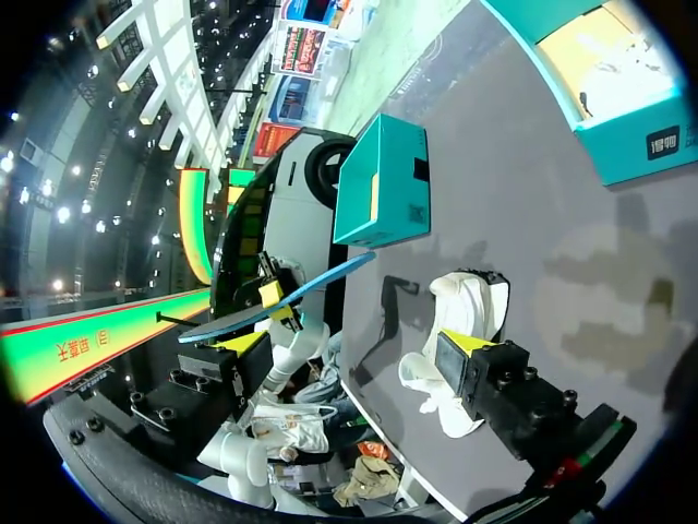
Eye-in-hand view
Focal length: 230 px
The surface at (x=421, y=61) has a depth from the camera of 184.7 centimetres.
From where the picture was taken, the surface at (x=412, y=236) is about 59.1 centimetres away.
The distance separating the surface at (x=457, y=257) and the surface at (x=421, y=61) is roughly 260.6 centimetres.
